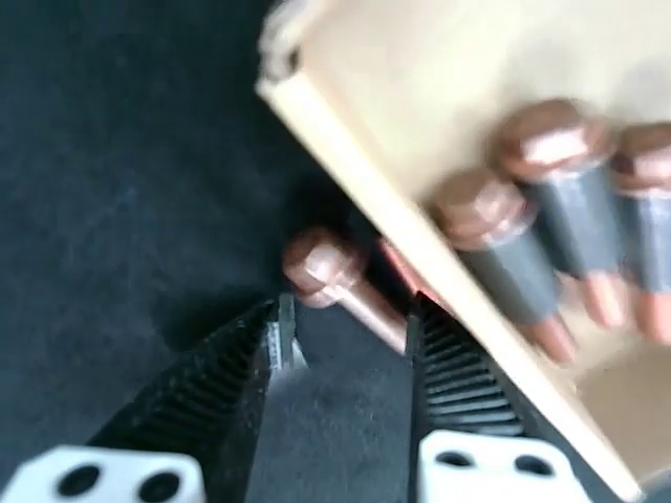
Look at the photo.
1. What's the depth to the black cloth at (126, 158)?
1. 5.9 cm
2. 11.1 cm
2.
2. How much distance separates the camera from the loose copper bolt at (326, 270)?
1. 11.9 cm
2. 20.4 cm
1.
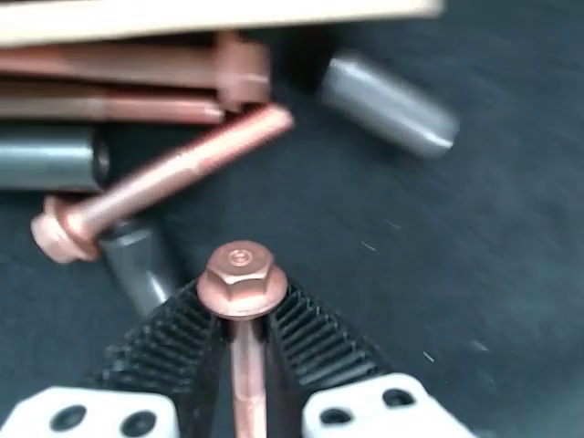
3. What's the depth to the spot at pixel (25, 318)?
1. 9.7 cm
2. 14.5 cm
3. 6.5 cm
2.
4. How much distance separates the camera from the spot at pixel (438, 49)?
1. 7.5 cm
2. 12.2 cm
2.
